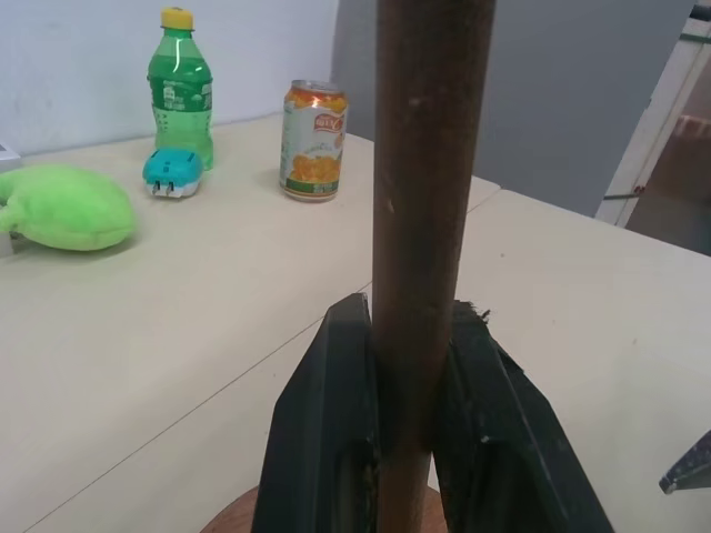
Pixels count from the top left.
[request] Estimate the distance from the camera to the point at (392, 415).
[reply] Maybe 73 millimeters.
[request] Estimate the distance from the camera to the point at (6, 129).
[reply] Maybe 455 millimeters.
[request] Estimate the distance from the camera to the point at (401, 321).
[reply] Maybe 65 millimeters.
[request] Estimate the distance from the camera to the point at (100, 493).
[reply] Maybe 189 millimeters.
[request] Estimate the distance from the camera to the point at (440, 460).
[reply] Maybe 71 millimeters.
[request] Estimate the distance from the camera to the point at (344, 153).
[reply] Maybe 627 millimeters.
